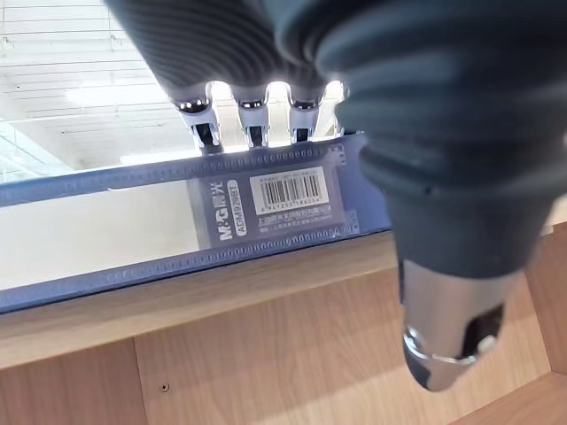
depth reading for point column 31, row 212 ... 11.0 centimetres.
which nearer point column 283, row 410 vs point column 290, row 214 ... Point column 290, row 214.
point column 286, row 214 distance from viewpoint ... 11.8 centimetres.
